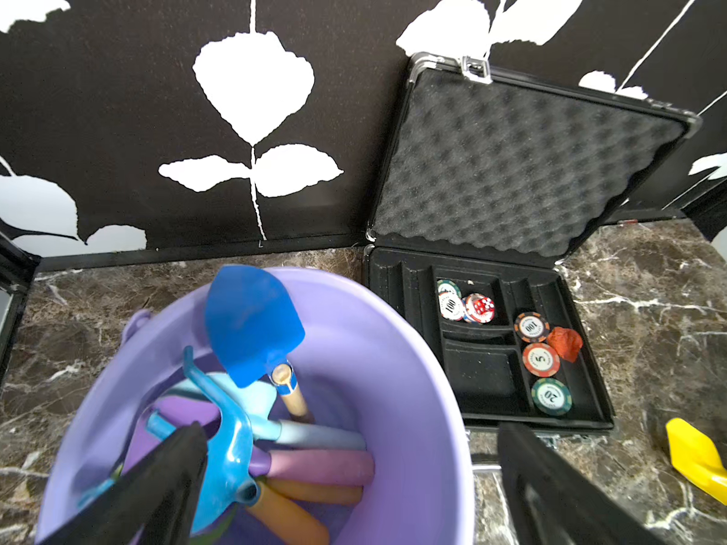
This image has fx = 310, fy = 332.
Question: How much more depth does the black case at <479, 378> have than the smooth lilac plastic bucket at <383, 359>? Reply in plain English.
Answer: 150mm, approximately.

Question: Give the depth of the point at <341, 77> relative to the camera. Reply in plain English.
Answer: It's roughly 281mm from the lens.

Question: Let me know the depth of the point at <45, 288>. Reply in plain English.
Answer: Estimated at 332mm.

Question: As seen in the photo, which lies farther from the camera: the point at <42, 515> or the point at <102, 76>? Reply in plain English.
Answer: The point at <102, 76> sits farther back.

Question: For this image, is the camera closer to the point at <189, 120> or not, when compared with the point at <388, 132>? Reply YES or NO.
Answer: YES.

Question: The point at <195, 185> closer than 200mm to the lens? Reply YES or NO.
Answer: NO.

